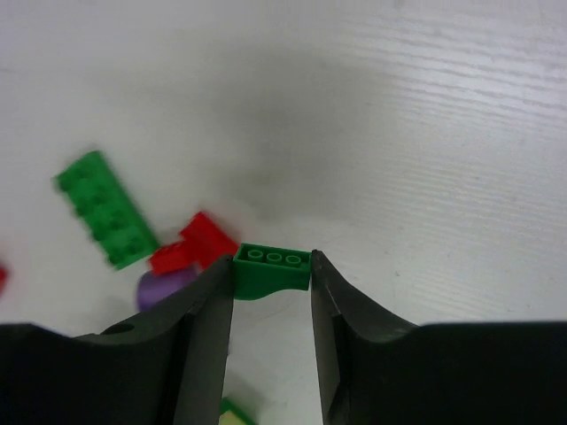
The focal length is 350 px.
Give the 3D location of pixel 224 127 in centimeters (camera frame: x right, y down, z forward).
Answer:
(-3.0, -4.3, 17.3)

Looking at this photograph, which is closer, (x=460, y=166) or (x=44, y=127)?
(x=460, y=166)

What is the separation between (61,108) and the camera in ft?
0.619

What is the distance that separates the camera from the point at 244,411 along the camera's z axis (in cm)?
23.2

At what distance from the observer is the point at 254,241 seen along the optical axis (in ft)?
0.622

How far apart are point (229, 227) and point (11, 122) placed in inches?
5.55

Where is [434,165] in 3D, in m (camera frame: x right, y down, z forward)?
(0.068, -0.023, 0.158)

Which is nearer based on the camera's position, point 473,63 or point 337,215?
point 473,63

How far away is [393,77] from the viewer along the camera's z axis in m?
0.150

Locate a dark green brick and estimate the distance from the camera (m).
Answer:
(270, 268), 0.136 m

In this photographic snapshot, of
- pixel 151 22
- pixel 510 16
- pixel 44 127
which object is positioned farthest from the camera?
pixel 44 127

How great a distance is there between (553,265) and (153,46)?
0.708 feet

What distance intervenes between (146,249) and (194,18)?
0.399ft

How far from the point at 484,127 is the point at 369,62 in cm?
5.7

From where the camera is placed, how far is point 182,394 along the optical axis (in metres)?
0.072

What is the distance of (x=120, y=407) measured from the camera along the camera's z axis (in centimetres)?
5.3

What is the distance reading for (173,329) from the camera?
2.81 inches

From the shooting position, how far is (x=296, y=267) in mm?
136
